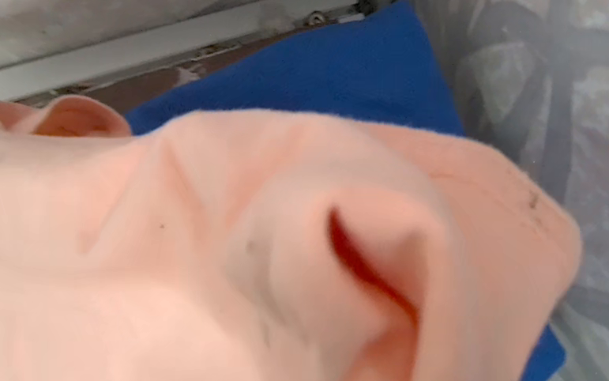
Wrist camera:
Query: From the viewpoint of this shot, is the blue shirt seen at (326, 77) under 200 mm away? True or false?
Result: false
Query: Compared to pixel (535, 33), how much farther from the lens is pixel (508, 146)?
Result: approx. 70 mm
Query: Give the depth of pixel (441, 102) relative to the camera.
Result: approx. 309 mm
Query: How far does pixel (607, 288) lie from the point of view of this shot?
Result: approx. 285 mm
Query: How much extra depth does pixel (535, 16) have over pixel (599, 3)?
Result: approx. 45 mm
